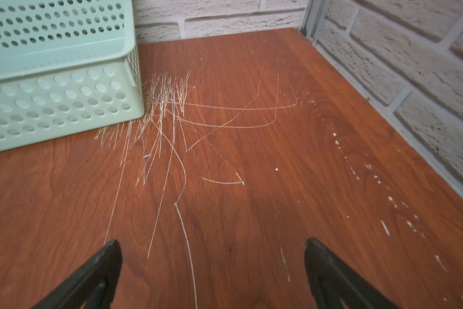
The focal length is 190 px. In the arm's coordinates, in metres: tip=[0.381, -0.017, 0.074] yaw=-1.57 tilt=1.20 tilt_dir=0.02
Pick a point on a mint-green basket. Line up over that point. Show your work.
Mint-green basket: at (48, 68)
Going straight down, the gripper lands at: (221, 275)
Offset right in the picture ≈ -0.153 m
Offset up in the picture ≈ 0.133 m
Picture right, in the arm's axes = (cos(yaw), sin(yaw)) = (cos(-1.57), sin(-1.57)) = (0.001, -1.000)
Picture up, in the arm's axes = (-sin(yaw), cos(yaw)) = (1.000, 0.001)
Move = offset right × picture right + offset up × picture up = -0.153 × (0.001, -1.000) + 0.133 × (1.000, 0.001) = (0.133, 0.153) m
New position = tip + move = (0.381, -0.017) + (0.133, 0.153) = (0.514, 0.136) m
Distance to move = √(0.133² + 0.153²) = 0.203 m
Lined up before the move (within 0.02 m)? 0.203 ≥ 0.02, so no
